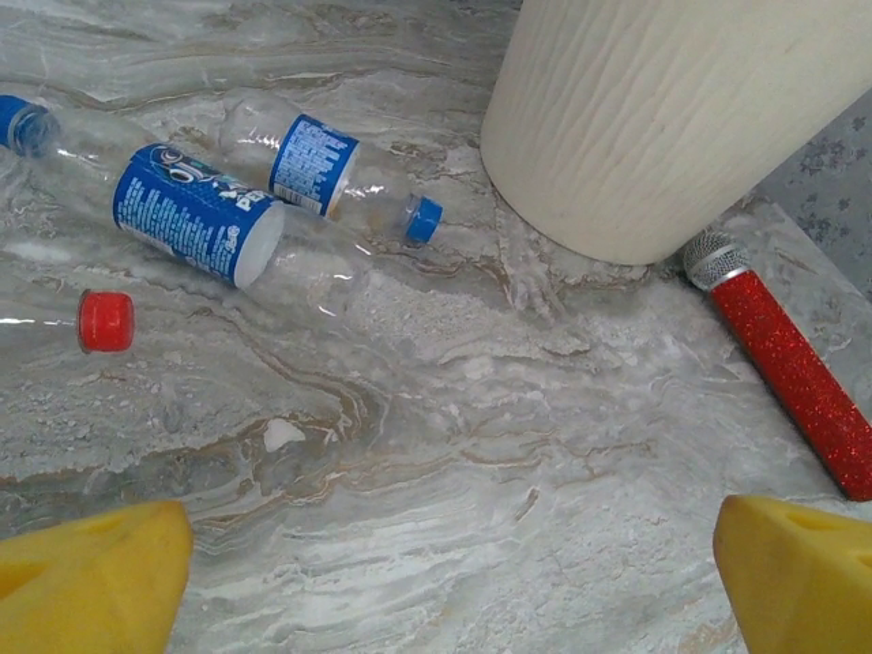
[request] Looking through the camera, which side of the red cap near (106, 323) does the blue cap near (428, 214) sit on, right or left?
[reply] Right
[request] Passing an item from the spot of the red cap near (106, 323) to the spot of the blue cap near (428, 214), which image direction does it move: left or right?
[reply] Right
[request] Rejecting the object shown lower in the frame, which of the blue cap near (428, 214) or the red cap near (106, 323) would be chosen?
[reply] The blue cap
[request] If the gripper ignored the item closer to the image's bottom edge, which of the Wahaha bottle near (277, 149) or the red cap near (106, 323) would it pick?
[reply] The Wahaha bottle
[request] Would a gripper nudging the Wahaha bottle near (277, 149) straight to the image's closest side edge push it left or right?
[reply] Left
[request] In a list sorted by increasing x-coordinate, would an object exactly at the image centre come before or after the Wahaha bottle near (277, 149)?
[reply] After
